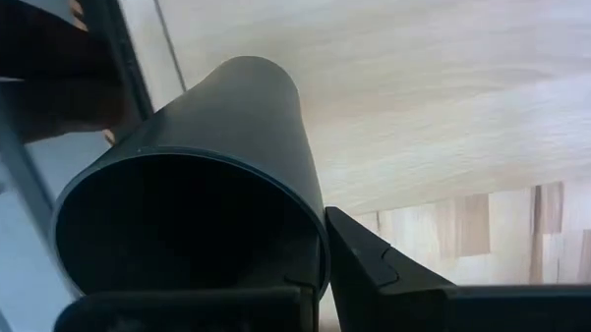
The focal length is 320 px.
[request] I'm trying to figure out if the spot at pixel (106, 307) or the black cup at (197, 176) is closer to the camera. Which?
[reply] The spot at pixel (106, 307)
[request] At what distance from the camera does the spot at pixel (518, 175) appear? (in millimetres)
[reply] Around 222 millimetres
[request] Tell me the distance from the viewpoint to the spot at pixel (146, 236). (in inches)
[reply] Around 5.0 inches
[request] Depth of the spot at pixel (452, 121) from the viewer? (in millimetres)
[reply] Around 218 millimetres
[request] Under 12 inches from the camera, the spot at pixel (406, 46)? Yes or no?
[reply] Yes
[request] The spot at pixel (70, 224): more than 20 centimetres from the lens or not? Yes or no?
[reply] No
